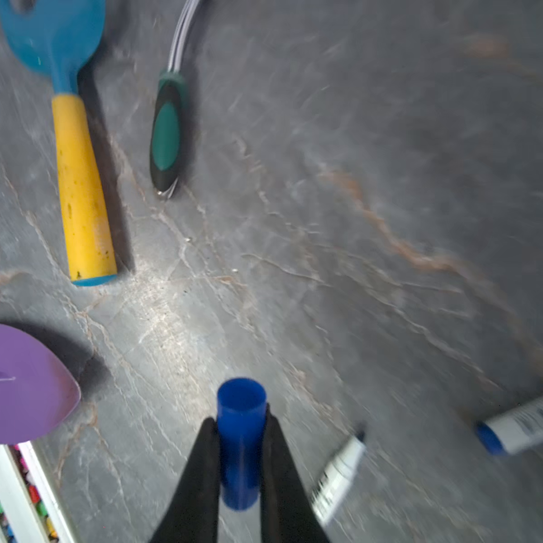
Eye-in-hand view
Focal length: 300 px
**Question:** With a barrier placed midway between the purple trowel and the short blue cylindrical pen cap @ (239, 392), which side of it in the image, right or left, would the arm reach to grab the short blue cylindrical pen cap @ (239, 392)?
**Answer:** right

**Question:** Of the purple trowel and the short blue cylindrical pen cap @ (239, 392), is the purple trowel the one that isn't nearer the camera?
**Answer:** yes

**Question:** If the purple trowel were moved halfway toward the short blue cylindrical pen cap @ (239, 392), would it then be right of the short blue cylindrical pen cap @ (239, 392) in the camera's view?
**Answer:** no

